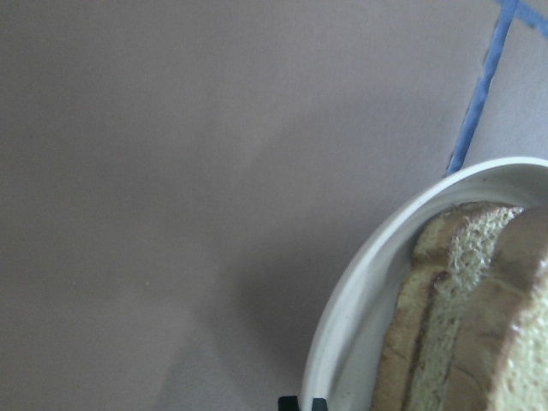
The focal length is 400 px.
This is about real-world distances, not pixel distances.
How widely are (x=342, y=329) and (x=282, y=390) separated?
0.07 metres

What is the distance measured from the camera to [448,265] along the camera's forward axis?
16.2 centimetres

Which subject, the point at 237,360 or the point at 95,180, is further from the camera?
the point at 237,360

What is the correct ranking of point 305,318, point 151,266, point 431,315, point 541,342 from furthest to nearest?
point 305,318 → point 151,266 → point 431,315 → point 541,342

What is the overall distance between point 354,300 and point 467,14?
178 millimetres

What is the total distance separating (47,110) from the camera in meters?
0.17

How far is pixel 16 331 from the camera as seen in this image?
0.17m

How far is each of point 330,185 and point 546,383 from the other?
12.2 centimetres

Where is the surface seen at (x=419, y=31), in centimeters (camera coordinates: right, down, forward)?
(7.9, -9.7, 21.7)

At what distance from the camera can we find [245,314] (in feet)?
0.67

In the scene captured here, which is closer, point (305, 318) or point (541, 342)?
point (541, 342)

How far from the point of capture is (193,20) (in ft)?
0.59

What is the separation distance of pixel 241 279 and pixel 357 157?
0.292 ft

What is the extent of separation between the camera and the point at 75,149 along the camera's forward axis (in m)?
0.17

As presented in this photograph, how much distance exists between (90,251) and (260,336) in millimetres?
93

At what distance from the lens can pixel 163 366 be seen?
0.19 metres

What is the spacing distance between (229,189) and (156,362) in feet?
0.30

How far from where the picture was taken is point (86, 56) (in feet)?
0.55

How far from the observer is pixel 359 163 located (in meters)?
0.21

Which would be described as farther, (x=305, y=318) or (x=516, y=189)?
(x=305, y=318)

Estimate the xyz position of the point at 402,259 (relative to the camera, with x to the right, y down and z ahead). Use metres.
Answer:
(0.056, 0.022, 0.173)

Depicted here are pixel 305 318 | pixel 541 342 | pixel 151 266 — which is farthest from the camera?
pixel 305 318

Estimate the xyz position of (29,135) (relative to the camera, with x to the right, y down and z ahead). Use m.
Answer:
(-0.102, -0.030, 0.165)
